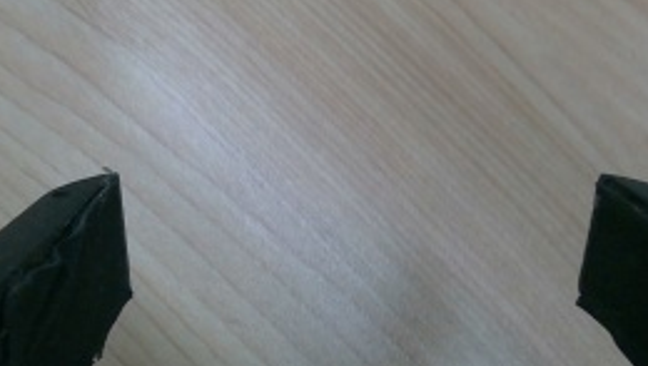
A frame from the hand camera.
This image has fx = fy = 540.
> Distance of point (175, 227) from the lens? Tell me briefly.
In camera coordinates, point (175, 227) has a depth of 14.1 cm.
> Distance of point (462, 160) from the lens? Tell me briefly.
In camera coordinates, point (462, 160) has a depth of 15.9 cm.
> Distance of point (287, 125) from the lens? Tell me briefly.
In camera coordinates, point (287, 125) has a depth of 15.4 cm.
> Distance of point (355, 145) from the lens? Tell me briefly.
In camera coordinates, point (355, 145) has a depth of 15.5 cm.
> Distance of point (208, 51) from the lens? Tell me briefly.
In camera coordinates, point (208, 51) has a depth of 15.6 cm.
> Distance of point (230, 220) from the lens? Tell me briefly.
In camera coordinates, point (230, 220) has a depth of 14.4 cm.
